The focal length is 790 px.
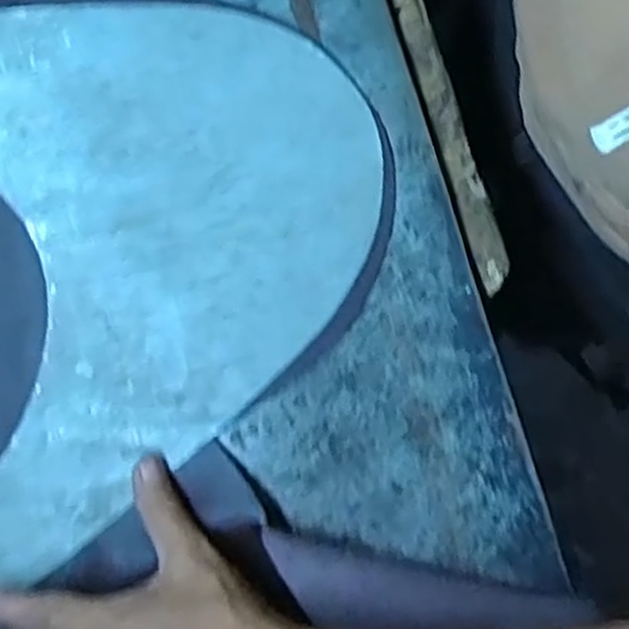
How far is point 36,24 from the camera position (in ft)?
1.479

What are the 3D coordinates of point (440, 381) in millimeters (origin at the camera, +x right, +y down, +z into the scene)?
(70, 36, 442)

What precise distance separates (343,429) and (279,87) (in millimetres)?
196

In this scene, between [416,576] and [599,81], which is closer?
[599,81]

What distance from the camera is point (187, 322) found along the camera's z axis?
1.465ft

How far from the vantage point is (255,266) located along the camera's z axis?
1.462 ft

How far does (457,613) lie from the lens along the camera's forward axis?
41.9cm

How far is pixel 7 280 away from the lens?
46.0 centimetres

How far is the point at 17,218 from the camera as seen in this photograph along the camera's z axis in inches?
17.94

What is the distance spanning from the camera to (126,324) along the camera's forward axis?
44.8 cm

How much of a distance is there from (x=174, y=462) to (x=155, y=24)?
248 millimetres

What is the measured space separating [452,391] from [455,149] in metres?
0.137

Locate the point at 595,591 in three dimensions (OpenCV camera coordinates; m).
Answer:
(0.467, 0.455, 1.357)

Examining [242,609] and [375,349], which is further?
[375,349]

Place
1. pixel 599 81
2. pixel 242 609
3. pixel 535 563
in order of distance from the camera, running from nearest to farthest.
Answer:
pixel 599 81 → pixel 242 609 → pixel 535 563

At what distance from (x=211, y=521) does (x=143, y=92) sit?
0.241 meters

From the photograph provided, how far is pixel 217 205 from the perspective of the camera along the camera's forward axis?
1.462 feet

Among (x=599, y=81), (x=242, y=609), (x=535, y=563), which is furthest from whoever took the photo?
(x=535, y=563)

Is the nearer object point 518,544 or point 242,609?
point 242,609

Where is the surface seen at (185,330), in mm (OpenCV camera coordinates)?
(-72, 8, 446)

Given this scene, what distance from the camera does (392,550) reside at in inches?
17.36

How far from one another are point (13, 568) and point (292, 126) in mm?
283

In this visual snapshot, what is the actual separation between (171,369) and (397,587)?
0.542 feet
